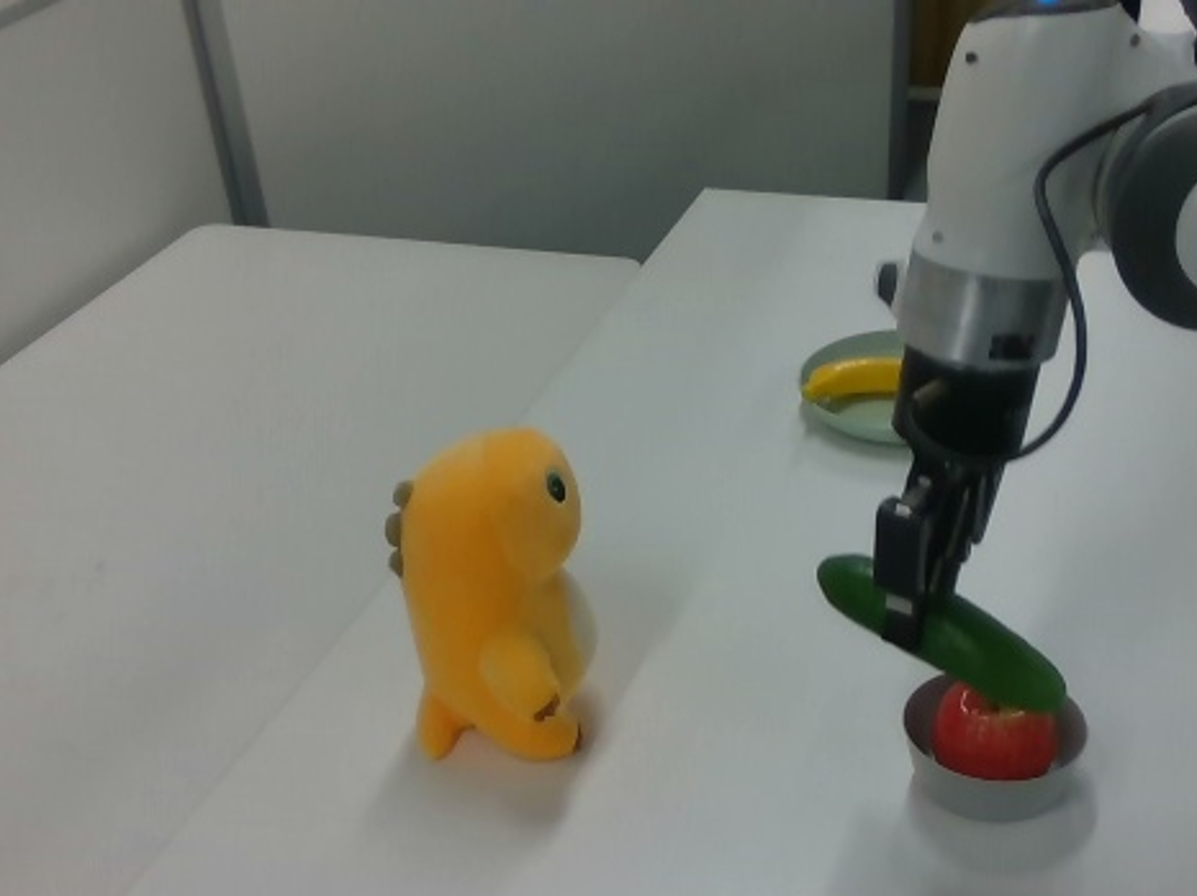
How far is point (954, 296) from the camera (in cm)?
81.9
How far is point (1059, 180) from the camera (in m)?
0.786
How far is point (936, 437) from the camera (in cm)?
86.1
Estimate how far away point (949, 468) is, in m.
0.871
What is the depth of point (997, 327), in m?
0.819
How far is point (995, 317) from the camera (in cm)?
81.7
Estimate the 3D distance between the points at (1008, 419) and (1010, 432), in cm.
0.9
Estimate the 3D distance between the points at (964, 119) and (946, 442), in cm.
17.1
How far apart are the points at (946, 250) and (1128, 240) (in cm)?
10.8
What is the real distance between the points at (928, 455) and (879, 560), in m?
0.065
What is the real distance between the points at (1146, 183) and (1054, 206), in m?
0.079
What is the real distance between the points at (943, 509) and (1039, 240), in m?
0.159
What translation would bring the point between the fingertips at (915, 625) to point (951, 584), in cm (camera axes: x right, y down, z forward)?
2.2, -2.5, 0.2
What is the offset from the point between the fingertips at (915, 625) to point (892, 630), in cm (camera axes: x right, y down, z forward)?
-2.0, 0.3, -3.1
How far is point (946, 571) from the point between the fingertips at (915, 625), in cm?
3.8
